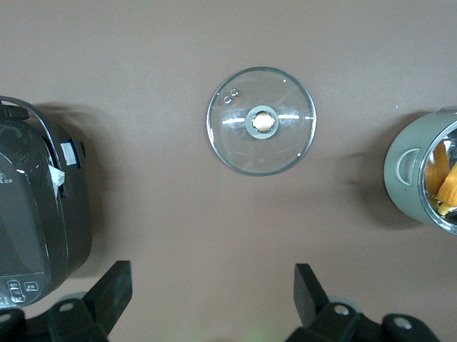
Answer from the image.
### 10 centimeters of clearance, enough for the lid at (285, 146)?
No.

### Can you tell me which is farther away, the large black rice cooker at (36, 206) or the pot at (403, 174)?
pot

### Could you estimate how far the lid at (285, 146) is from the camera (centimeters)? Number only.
62.9

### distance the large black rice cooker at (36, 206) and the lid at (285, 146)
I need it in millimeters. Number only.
494

